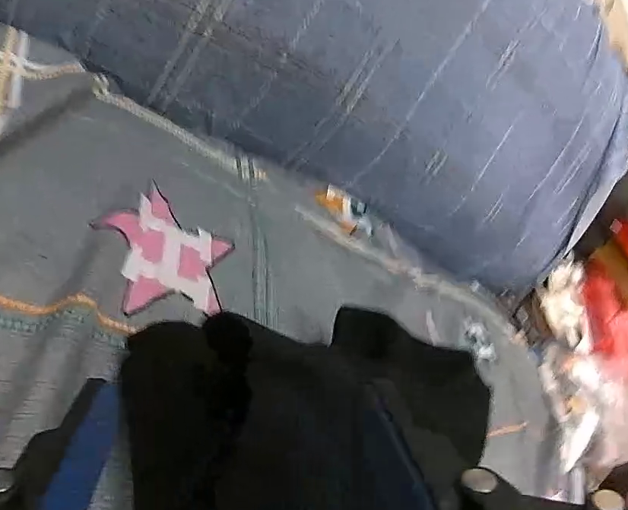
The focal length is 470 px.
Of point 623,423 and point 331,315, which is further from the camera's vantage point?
point 623,423

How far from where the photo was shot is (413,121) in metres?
0.487

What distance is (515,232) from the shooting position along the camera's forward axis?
0.725 metres

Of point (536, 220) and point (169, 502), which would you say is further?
point (536, 220)

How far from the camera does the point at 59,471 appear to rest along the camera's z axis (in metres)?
0.072

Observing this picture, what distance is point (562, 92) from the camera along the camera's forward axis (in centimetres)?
57.1

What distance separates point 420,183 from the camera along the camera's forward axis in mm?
557

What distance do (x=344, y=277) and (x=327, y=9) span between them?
23.6 cm

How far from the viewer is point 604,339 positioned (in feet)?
2.690

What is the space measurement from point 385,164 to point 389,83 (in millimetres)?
100

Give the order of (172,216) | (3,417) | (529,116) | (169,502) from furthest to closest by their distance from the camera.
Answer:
1. (529,116)
2. (172,216)
3. (169,502)
4. (3,417)

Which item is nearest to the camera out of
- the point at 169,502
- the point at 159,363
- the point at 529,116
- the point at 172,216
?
the point at 169,502

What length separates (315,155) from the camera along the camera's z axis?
1.551 ft

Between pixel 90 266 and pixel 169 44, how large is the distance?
0.665ft

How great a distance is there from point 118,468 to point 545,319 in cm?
87.2

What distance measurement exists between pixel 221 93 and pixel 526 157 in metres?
0.450

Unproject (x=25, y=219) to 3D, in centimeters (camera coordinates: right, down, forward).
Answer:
(-14.5, -1.9, 20.5)

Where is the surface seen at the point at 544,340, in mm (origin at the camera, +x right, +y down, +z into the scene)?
(462, 163, 839)

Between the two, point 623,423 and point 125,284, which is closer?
point 125,284

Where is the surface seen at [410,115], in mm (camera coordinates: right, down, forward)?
(107, -148, 481)

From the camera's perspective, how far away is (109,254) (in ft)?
0.777

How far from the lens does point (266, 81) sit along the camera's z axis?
1.277 feet

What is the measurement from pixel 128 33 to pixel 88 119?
83 mm
